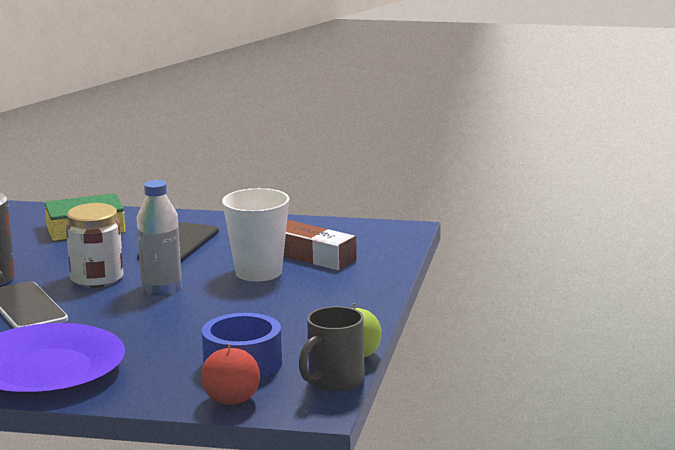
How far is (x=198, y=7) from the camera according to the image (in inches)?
244.23

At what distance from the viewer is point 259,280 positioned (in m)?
2.406

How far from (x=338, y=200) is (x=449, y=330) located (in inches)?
36.47

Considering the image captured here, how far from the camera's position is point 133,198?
4.874m

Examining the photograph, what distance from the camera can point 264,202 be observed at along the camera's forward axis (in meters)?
2.442

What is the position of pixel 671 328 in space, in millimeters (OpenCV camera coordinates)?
(760, 236, 3971)

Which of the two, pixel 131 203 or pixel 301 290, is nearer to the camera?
pixel 301 290

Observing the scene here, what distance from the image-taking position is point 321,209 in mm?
4754

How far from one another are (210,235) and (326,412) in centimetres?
59.1

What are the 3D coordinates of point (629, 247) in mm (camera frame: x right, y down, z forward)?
(743, 56, 4445)

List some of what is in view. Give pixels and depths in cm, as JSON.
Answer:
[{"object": "mug", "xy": [334, 349], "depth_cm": 206.2}]

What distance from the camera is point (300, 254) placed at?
97.20 inches

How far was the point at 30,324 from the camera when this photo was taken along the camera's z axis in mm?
2268

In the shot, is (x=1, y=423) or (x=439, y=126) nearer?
(x=1, y=423)

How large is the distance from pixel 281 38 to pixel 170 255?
4.194 m

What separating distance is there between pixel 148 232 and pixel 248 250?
0.466 feet

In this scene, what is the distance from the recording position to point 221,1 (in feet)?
20.601

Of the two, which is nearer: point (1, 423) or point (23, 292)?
point (1, 423)
